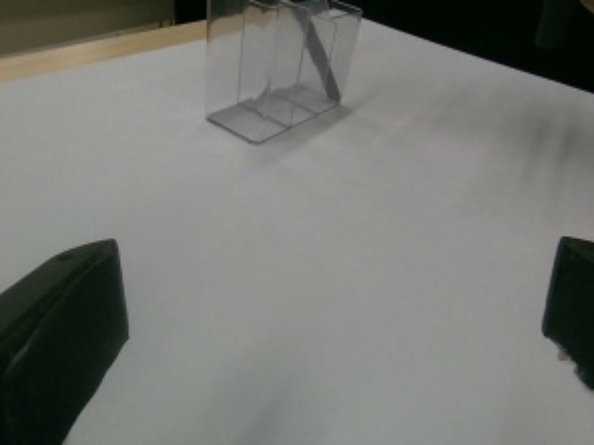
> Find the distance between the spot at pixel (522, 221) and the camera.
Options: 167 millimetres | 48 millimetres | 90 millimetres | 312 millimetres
312 millimetres
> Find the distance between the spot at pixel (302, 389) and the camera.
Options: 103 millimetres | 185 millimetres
185 millimetres
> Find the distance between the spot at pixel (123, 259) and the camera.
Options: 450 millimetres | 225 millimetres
225 millimetres
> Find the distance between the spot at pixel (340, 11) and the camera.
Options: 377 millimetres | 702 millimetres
377 millimetres
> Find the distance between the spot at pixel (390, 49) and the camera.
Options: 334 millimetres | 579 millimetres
579 millimetres
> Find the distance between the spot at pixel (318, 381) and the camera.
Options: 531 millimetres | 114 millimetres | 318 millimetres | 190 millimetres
190 millimetres
